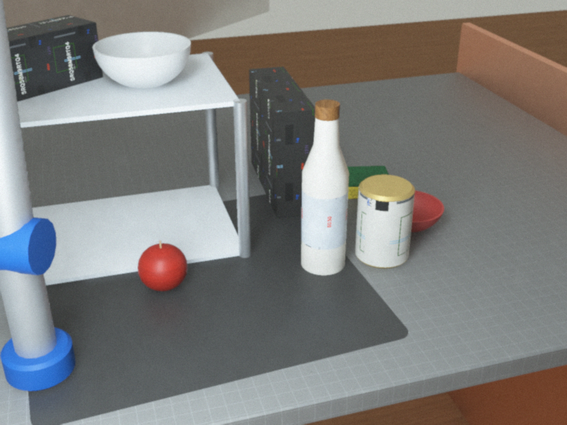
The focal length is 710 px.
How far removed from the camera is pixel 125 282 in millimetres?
938

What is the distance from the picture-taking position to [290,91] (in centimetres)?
108.3

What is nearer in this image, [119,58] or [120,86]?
[119,58]

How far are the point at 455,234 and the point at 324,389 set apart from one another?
387 mm

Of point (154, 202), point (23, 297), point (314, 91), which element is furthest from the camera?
point (314, 91)

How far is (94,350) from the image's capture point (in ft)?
2.680

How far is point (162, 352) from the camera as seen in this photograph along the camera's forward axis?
2.672 feet

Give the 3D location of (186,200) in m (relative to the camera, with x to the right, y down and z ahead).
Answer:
(-0.154, -0.019, 1.128)

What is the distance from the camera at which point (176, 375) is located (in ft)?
2.559

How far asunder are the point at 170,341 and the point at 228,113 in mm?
743

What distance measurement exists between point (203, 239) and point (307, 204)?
19.1cm

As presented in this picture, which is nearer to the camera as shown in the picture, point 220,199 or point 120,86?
point 120,86

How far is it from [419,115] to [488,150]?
0.677 ft

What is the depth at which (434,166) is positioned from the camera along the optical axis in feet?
4.114

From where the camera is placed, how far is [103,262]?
0.971 meters

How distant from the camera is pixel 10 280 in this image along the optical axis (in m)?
0.705

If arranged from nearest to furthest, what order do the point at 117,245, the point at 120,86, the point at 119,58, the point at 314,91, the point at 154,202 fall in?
the point at 119,58, the point at 120,86, the point at 117,245, the point at 154,202, the point at 314,91

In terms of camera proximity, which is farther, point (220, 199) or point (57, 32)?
point (220, 199)

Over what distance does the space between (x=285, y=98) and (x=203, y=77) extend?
0.144 meters

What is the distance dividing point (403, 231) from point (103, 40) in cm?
47.5

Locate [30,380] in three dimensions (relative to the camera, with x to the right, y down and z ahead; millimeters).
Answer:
(-267, 177, 747)

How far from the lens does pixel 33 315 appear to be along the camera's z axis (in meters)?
0.730

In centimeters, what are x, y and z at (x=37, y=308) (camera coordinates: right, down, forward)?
(-25.3, 9.9, 73.0)
